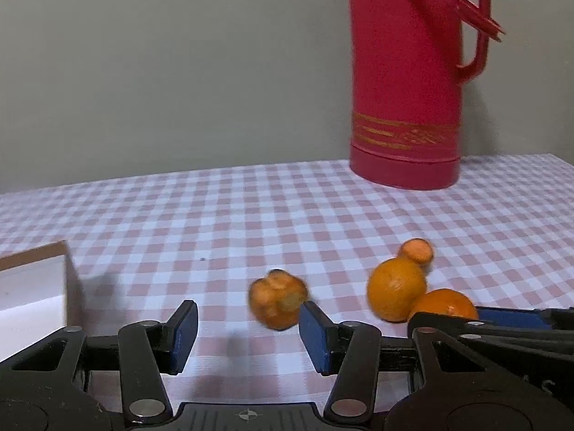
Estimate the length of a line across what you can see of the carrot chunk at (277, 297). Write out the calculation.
Real span ≈ 3.4 cm
Edge pixels: (263, 325), (289, 274)
Span in the image = √((289 - 263)² + (325 - 274)²) = 57 px
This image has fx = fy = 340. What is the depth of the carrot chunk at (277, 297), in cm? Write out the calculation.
Distance from the camera = focal length × real span / span in the image = 340 × 3.4 / 57 = 20.3 cm
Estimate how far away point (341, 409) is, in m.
0.061
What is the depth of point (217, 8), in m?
0.403
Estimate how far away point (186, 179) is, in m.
0.442
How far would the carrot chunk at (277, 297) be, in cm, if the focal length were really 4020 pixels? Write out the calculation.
Distance from the camera = focal length × real span / span in the image = 4020 × 3.4 / 57 = 239.8 cm
